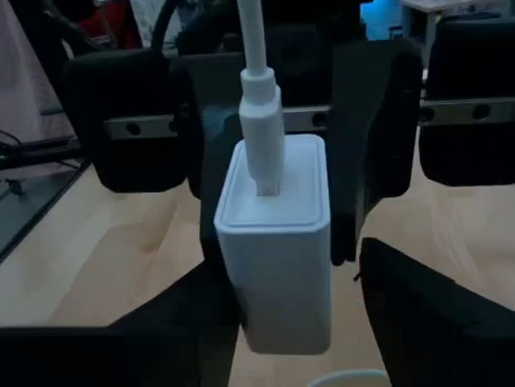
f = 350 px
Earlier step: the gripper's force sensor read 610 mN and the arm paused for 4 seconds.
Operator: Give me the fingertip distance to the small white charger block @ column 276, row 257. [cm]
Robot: 3.7 cm
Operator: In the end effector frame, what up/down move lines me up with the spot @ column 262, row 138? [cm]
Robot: Up: 4.1 cm
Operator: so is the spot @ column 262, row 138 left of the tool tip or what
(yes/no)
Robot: Yes
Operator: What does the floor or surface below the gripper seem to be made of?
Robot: It seems to be made of light-coloured wood or a wood-look material.
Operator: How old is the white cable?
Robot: Can't tell from the photo
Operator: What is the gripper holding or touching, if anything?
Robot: A white charger with a cable
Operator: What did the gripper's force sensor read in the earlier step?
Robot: 610 mN
